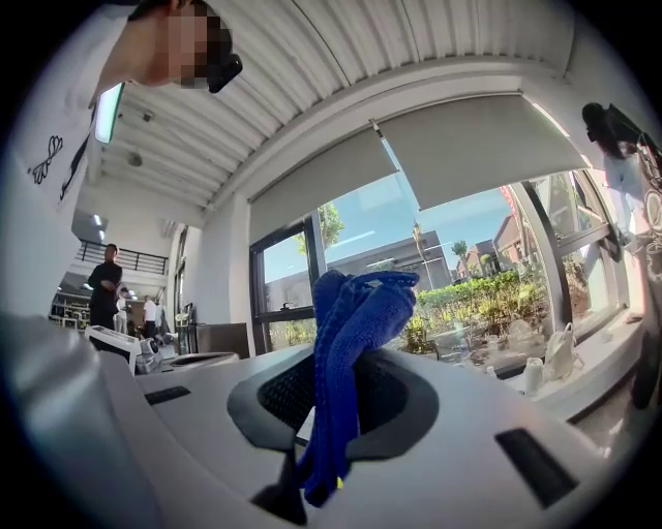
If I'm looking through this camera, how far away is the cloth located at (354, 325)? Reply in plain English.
The cloth located at (354, 325) sits about 0.08 m away.
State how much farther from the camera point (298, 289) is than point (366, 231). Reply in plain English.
Just about 0.22 m.
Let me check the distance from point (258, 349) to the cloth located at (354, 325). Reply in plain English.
About 1.89 m, straight-line.
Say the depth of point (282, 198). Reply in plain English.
1.54 m from the camera.
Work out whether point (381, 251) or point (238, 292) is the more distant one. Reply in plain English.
I'd go with point (238, 292).
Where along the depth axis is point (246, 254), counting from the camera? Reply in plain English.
Roughly 1.69 m.
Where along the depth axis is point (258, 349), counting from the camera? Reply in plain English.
1.50 m or so.
